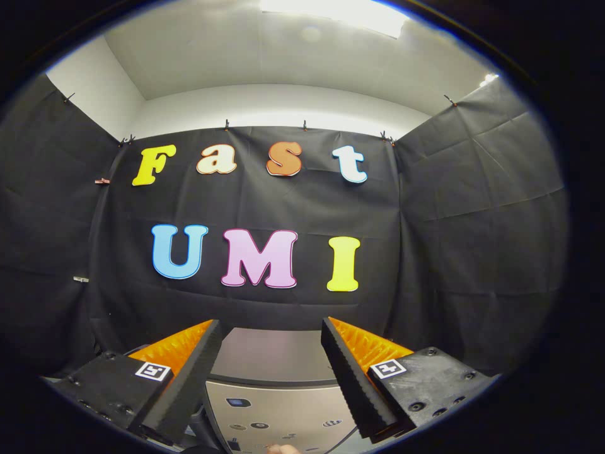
I wonder if the washing machine near (270, 357) is further away from the camera than the spot at (276, 186). (yes/no)
=> No
What's the length of the vector from the spot at (323, 162) to the washing machine near (270, 357)? Reply in plain English.
=> The washing machine near (270, 357) lies at a distance from the spot at (323, 162) of about 105.0cm.
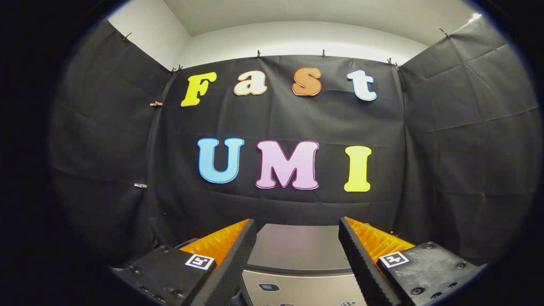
I wonder if the washing machine near (296, 272) is further away from the camera than the black cloth wall near (294, 205). (yes/no)
=> No
What's the length of the vector from the black cloth wall near (294, 205) to the spot at (331, 177)? Reply in plain English.
=> The spot at (331, 177) lies at a distance from the black cloth wall near (294, 205) of about 26.8cm.
